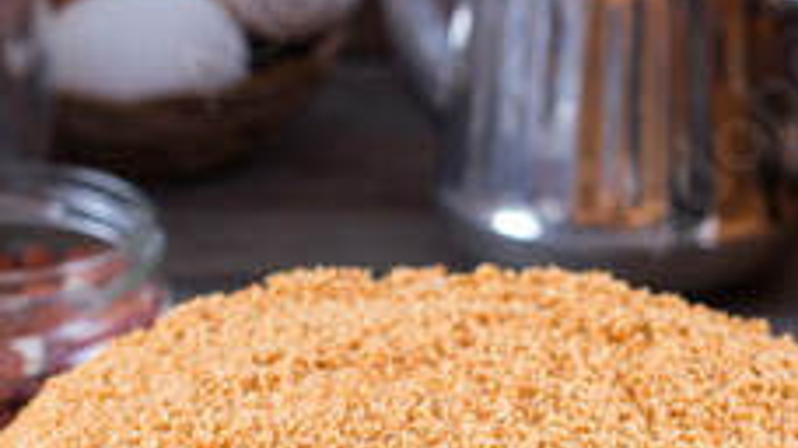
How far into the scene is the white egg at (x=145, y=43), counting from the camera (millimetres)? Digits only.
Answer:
984
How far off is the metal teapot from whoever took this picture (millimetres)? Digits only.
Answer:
919
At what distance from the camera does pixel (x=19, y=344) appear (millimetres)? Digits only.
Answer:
859
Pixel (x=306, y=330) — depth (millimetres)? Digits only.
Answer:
751
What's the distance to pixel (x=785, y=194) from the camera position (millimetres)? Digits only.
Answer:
948
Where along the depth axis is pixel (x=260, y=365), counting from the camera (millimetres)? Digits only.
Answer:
735
